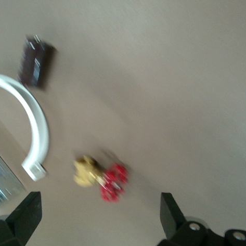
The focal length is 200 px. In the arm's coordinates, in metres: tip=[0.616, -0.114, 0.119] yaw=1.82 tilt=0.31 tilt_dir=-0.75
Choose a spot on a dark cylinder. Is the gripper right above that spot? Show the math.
Dark cylinder: pixel (35, 64)
Where the gripper would land: (129, 150)
Gap right in the image ≈ -0.120 m
Gap up in the image ≈ 0.116 m
Image right, in the arm's axes = (cos(yaw), sin(yaw)) = (cos(1.82), sin(1.82)) = (-0.247, 0.969)
Image up, in the arm's axes = (-sin(yaw), cos(yaw)) = (-0.969, -0.247)
Move = gap right * image right + gap up * image up = -0.120 * (-0.247, 0.969) + 0.116 * (-0.969, -0.247) = (-0.083, -0.145) m
Goal = tip + move = (0.616, -0.114) + (-0.083, -0.145) = (0.533, -0.259) m
Distance to move = sqrt((-0.083)^2 + (-0.145)^2) = 0.167 m
Lined up (within 0.02 m)? 0.167 >= 0.02, so no
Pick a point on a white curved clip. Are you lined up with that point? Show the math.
White curved clip: pixel (36, 122)
Where the gripper would land: (129, 150)
Gap right in the image ≈ -0.129 m
Gap up in the image ≈ 0.038 m
Image right, in the arm's axes = (cos(yaw), sin(yaw)) = (cos(1.82), sin(1.82)) = (-0.247, 0.969)
Image up, in the arm's axes = (-sin(yaw), cos(yaw)) = (-0.969, -0.247)
Move = gap right * image right + gap up * image up = -0.129 * (-0.247, 0.969) + 0.038 * (-0.969, -0.247) = (-0.005, -0.134) m
Goal = tip + move = (0.616, -0.114) + (-0.005, -0.134) = (0.611, -0.248) m
Distance to move = sqrt((-0.005)^2 + (-0.134)^2) = 0.134 m
Lined up (within 0.02 m)? 0.134 >= 0.02, so no
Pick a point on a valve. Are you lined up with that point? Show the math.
Valve: pixel (111, 182)
Where the gripper would land: (129, 150)
Gap right in the image ≈ -0.016 m
Gap up in the image ≈ -0.030 m
Image right, in the arm's axes = (cos(yaw), sin(yaw)) = (cos(1.82), sin(1.82)) = (-0.247, 0.969)
Image up, in the arm's axes = (-sin(yaw), cos(yaw)) = (-0.969, -0.247)
Move = gap right * image right + gap up * image up = -0.016 * (-0.247, 0.969) + (-0.030) * (-0.969, -0.247) = (0.033, -0.008) m
Goal = tip + move = (0.616, -0.114) + (0.033, -0.008) = (0.649, -0.122) m
Distance to move = sqrt(0.033^2 + (-0.008)^2) = 0.034 m
Lined up (within 0.02 m)? 0.034 >= 0.02, so no
